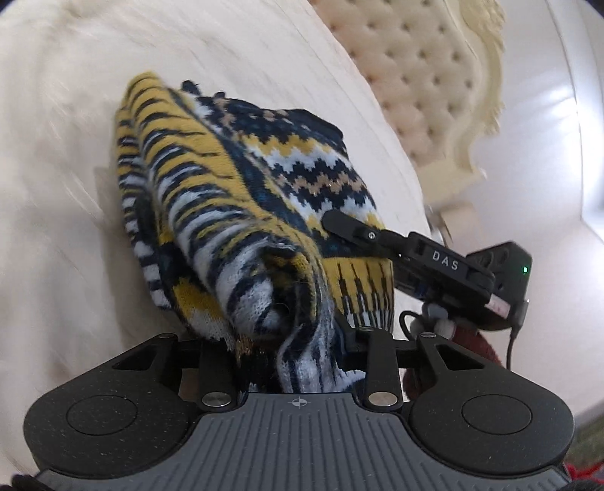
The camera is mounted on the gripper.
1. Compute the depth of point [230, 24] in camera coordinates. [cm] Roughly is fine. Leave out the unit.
28
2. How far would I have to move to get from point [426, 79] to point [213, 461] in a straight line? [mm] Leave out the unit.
1486
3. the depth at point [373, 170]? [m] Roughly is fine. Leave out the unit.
0.70
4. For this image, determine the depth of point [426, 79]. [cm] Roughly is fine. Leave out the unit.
106
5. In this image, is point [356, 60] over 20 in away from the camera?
Yes
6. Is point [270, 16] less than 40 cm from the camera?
No
